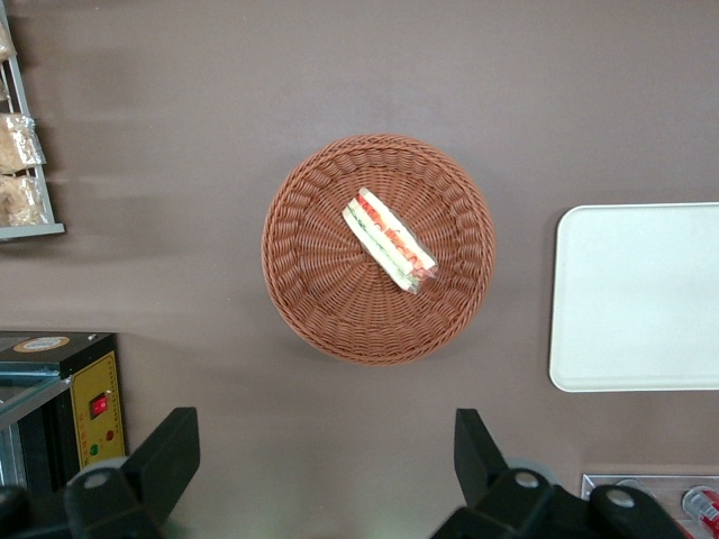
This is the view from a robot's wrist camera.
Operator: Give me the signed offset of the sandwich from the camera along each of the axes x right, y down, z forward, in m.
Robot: (0.031, -0.038, 0.502)
